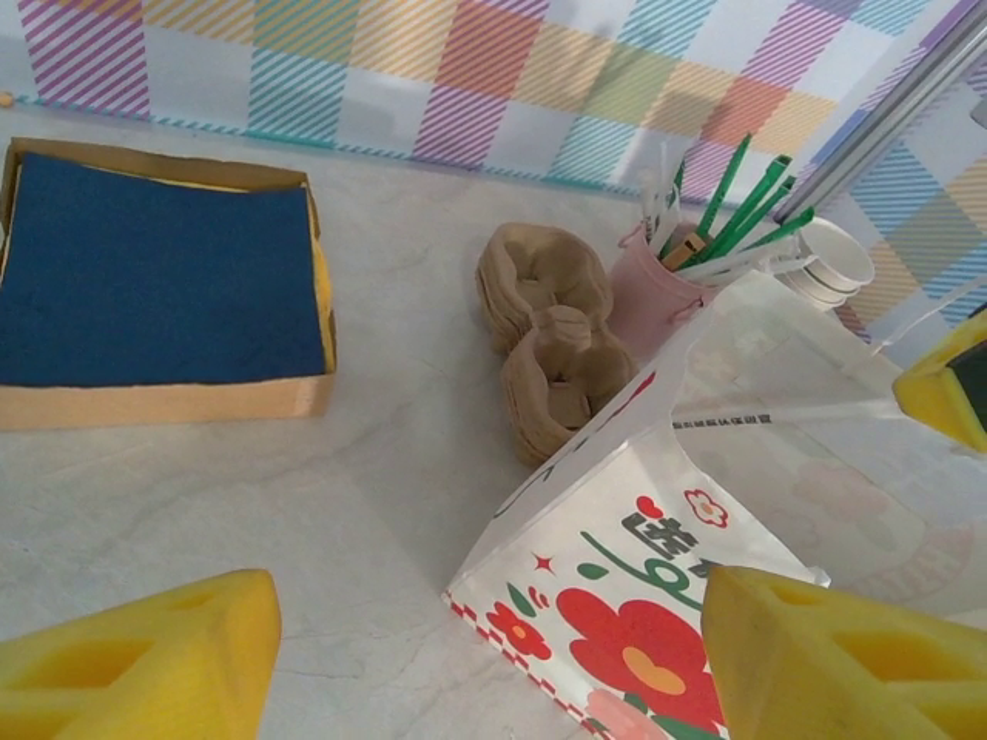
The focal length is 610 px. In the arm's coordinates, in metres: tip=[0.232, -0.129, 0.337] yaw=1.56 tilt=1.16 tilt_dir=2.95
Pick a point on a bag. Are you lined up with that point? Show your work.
Bag: at (663, 603)
Spot straight below the gripper: below the picture
Gap right in the picture ≈ 0.136 m
Gap up in the picture ≈ 0.052 m
Picture right, in the arm's axes = (cos(yaw), sin(yaw)) = (cos(1.56), sin(1.56)) = (0.011, 1.000)
Picture up, in the arm's axes = (-sin(yaw), cos(yaw)) = (-1.000, 0.011)
Move = gap right · picture right + gap up · picture up = 0.136 · (0.011, 1.000) + 0.052 · (-1.000, 0.011) = (-0.051, 0.137) m
New position = tip + move = (0.232, -0.129) + (-0.051, 0.137) = (0.181, 0.008) m
Distance to move = √((-0.051)² + 0.137²) = 0.146 m
Lined up (within 0.02 m)? 0.146 ≥ 0.02, so no
